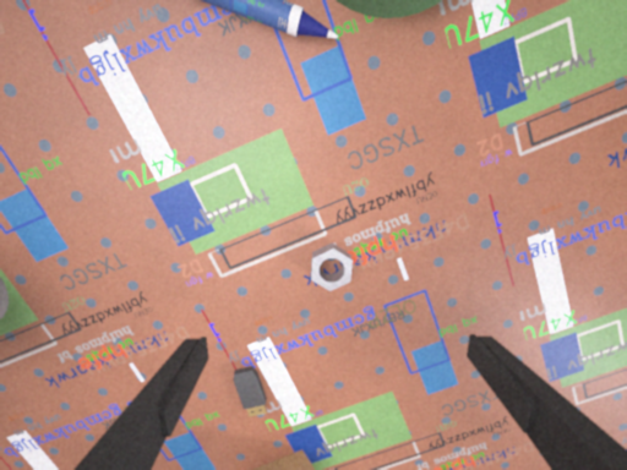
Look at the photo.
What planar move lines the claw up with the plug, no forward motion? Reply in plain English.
You'd go 5.7 cm left and 9.7 cm down.

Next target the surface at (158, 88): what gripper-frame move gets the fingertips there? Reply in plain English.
About 10.1 cm left, 11.2 cm up and 9.0 cm forward.

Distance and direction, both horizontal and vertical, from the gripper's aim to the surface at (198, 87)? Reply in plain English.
The offset is 7.7 cm left and 11.3 cm up.

